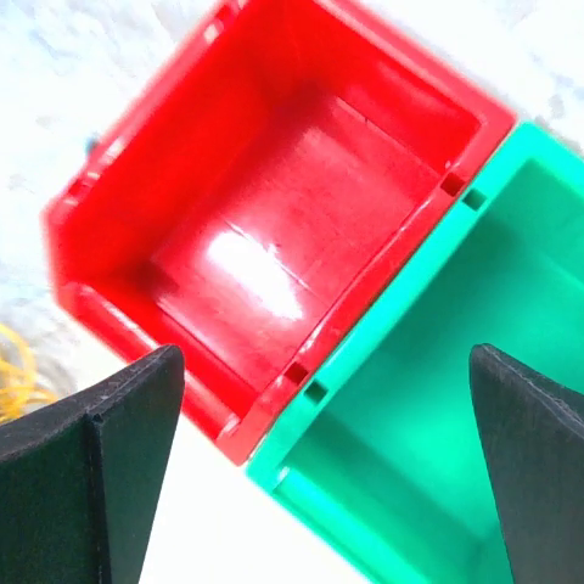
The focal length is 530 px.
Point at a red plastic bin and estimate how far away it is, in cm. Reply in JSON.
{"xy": [273, 179], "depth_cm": 27.7}
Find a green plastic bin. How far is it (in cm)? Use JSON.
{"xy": [551, 274], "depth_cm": 26.0}
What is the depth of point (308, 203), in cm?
27.4
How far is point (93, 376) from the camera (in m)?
0.279
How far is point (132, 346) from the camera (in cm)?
23.7
